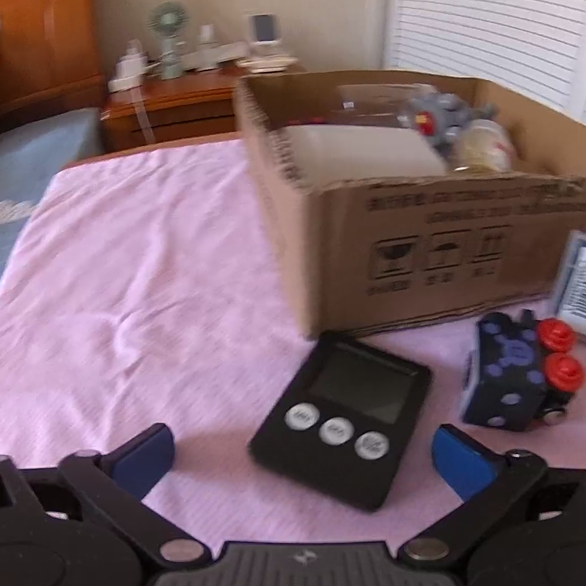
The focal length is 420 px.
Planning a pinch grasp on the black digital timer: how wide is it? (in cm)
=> 5.1 cm
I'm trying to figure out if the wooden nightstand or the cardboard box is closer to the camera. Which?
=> the cardboard box
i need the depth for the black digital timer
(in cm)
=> 15.5 cm
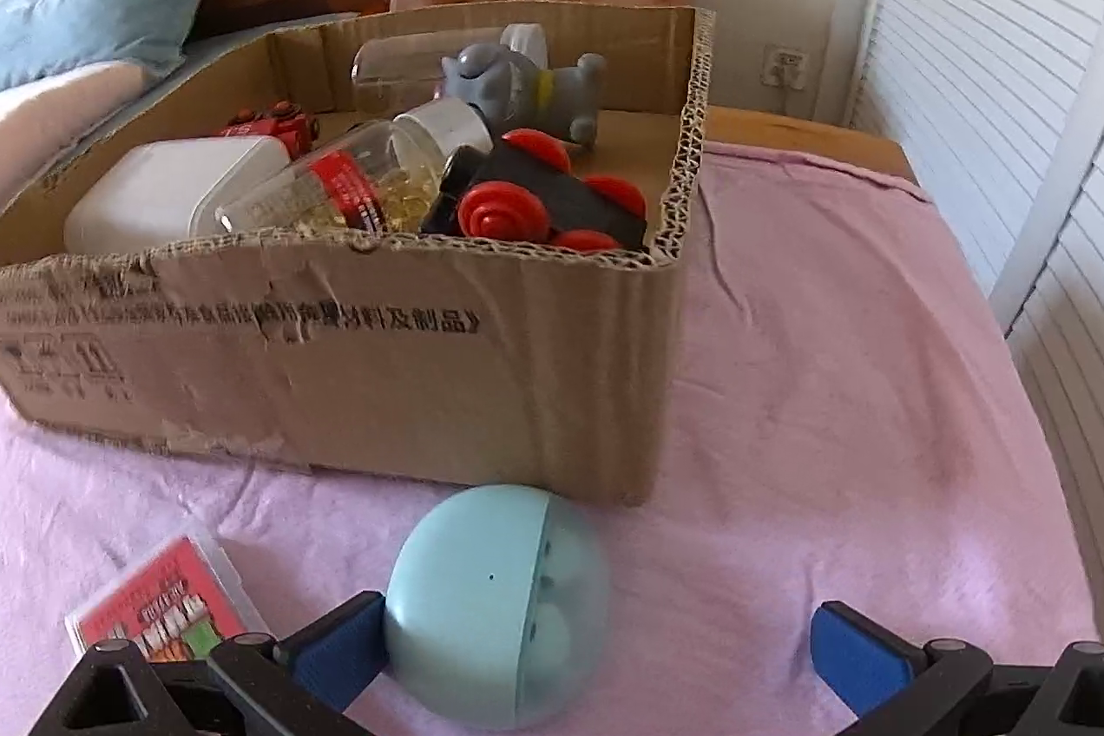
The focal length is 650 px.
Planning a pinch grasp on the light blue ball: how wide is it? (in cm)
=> 4.9 cm
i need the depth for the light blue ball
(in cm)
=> 13.1 cm
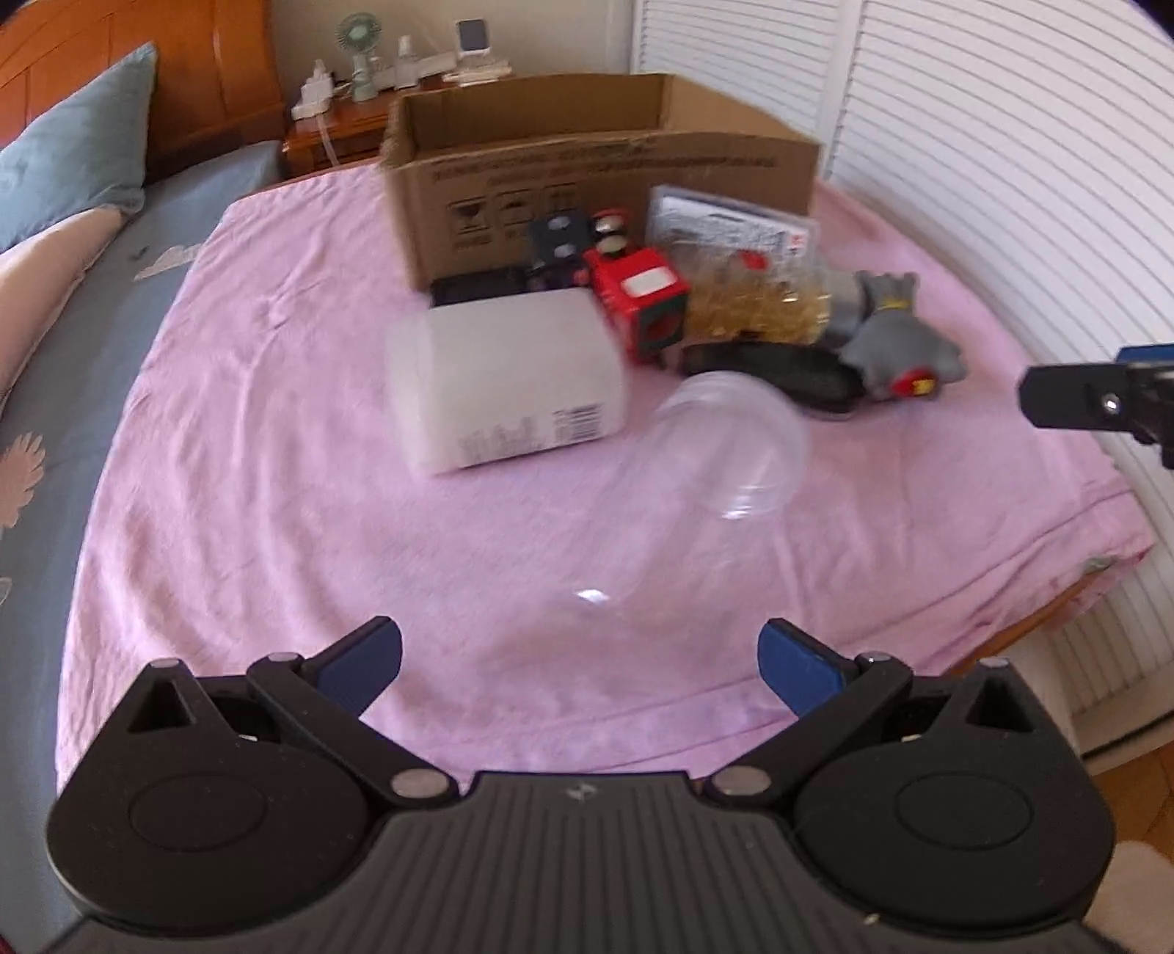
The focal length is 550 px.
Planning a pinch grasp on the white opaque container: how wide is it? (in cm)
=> 8.3 cm
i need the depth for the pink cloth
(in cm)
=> 20.7 cm
